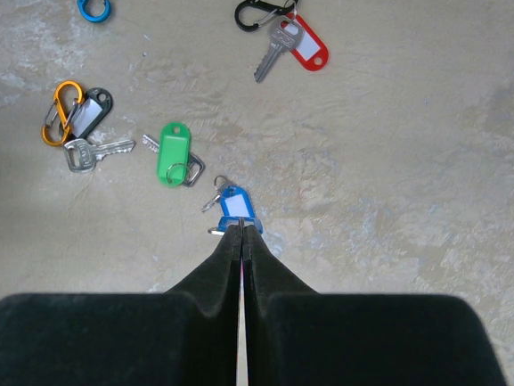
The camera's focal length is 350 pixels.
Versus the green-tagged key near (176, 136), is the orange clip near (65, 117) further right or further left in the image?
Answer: left
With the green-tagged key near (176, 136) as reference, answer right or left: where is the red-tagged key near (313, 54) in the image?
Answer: right
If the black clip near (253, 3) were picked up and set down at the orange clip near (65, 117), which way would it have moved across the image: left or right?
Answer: left
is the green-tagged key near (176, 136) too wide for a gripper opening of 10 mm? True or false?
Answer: true
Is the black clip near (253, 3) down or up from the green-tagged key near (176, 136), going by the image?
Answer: up
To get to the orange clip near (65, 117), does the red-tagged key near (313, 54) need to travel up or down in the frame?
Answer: down
